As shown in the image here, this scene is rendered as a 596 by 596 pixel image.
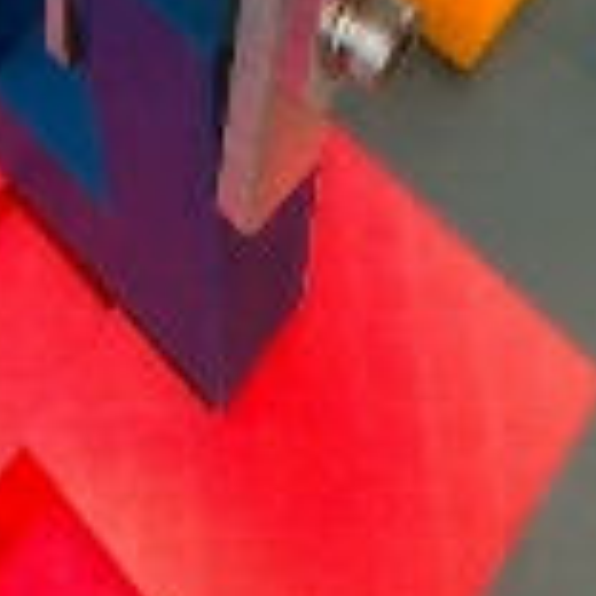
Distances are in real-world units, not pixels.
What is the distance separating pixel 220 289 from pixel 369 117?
14.3cm

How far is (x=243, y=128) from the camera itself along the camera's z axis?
129 millimetres

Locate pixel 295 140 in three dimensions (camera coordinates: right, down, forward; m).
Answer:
(-0.001, -0.018, 0.137)

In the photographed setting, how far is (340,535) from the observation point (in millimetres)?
206

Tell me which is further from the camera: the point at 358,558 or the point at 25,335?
the point at 25,335

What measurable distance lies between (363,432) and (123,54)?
9.9 cm

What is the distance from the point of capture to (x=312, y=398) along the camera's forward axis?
8.45 inches

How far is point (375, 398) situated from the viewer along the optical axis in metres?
0.216

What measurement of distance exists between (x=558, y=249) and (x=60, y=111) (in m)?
0.161

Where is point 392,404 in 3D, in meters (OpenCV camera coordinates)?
(0.021, 0.018, 0.215)

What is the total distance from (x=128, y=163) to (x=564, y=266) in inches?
6.56

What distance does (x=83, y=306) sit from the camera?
229 mm

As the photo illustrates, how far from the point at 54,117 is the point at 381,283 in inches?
3.30

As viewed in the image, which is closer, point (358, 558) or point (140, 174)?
point (140, 174)

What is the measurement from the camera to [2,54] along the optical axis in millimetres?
199

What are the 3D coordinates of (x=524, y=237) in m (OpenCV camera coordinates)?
(0.067, -0.014, 0.291)

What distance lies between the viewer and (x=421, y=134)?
0.300 m

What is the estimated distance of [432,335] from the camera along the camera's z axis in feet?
0.725

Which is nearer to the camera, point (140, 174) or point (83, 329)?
point (140, 174)

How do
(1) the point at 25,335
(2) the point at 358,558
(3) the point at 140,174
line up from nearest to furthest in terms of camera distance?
(3) the point at 140,174 < (2) the point at 358,558 < (1) the point at 25,335

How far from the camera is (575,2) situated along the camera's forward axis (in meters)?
0.318

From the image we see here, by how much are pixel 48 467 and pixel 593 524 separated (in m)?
0.150

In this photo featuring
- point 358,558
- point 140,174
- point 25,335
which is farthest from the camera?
point 25,335
